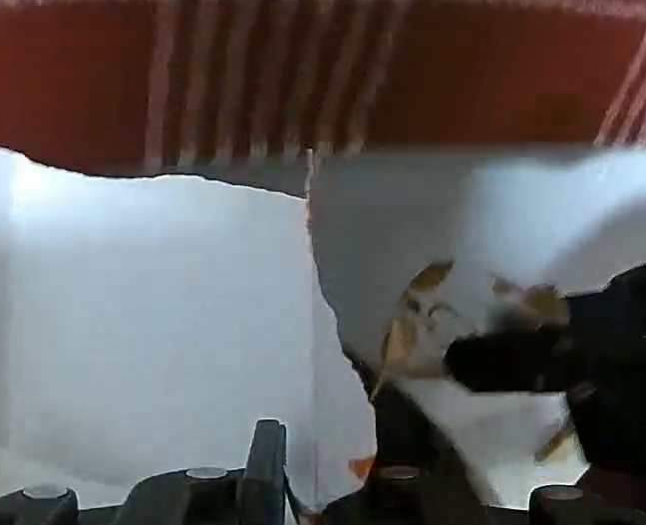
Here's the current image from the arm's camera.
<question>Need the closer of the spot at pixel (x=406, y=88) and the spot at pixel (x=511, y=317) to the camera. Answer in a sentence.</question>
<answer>The spot at pixel (x=511, y=317) is nearer.</answer>
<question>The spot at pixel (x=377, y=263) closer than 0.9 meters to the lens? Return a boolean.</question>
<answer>True</answer>
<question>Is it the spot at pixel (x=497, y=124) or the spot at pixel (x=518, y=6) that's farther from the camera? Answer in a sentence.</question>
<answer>The spot at pixel (x=497, y=124) is more distant.</answer>
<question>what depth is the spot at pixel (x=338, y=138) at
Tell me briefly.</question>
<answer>0.294 meters or so.</answer>
